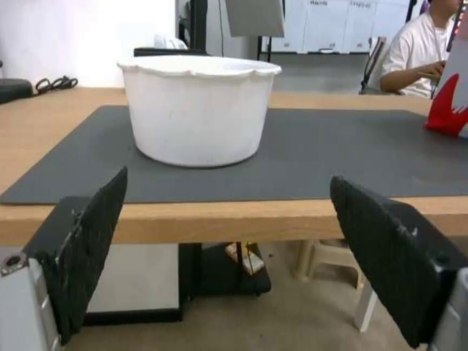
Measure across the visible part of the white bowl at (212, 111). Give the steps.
Physical span ≈ 18.8 cm
Opposite edges: (129, 111), (266, 111)
Span in pixels = 266 - 129 = 137 px
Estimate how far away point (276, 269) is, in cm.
146.3
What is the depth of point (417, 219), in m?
0.09
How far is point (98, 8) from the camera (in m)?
0.81
